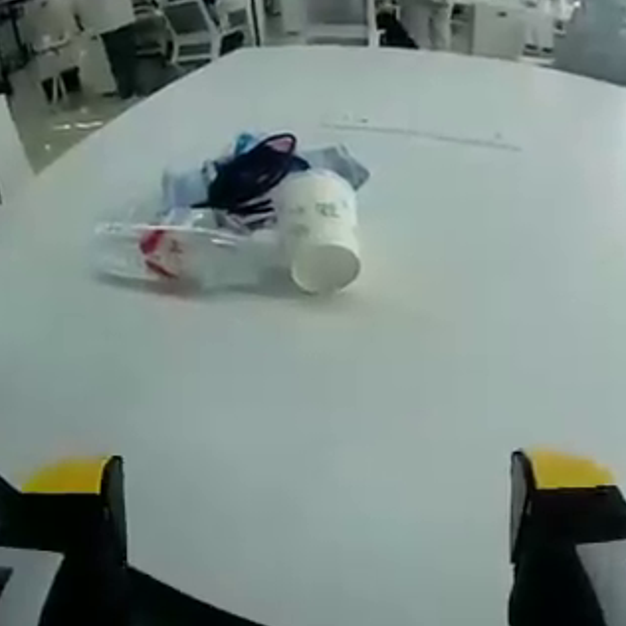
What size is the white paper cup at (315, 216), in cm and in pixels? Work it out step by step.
True span ≈ 10.2 cm
Edges: (312, 170), (322, 293)
Apparent span = √((322 − 312)² + (293 − 170)²) = 123 px
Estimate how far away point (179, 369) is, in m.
0.281
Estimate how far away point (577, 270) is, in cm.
32.4
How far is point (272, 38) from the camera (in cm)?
349.9
